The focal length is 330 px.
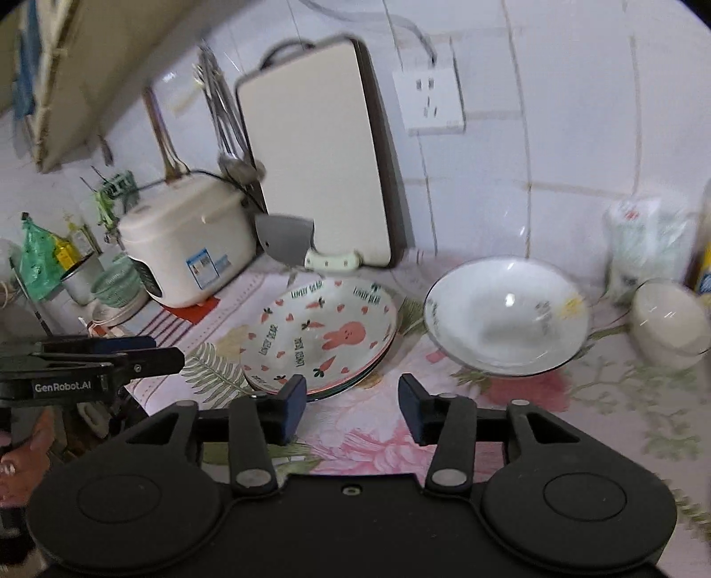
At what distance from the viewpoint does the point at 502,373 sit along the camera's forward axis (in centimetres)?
29.2

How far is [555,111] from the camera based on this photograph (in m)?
0.291

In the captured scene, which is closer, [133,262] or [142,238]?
[142,238]

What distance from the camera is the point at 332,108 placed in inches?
16.88

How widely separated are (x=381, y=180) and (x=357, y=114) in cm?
10.4

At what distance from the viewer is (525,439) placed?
0.221ft

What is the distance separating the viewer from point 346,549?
4.1 centimetres

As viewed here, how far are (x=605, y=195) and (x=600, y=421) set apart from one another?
27.8 cm

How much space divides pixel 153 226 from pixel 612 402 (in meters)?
0.700

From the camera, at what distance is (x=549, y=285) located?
1.245 ft

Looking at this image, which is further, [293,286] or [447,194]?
[293,286]

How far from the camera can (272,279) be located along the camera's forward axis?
60.3 centimetres

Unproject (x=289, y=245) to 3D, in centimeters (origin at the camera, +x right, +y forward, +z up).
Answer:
(-12.0, 62.3, 12.2)

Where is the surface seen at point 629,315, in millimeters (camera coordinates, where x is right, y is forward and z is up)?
(362, 319, -8)

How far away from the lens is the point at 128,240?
52.2 centimetres

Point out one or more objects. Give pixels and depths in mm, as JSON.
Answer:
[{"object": "flowered bench", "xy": [368, 427], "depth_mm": 321}, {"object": "rice cooker", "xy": [186, 248], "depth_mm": 544}, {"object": "white sun plate", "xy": [507, 318], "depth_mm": 384}, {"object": "rabbit plate", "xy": [326, 331], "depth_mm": 431}]

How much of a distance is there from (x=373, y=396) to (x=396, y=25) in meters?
0.472

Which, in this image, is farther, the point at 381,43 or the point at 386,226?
the point at 386,226
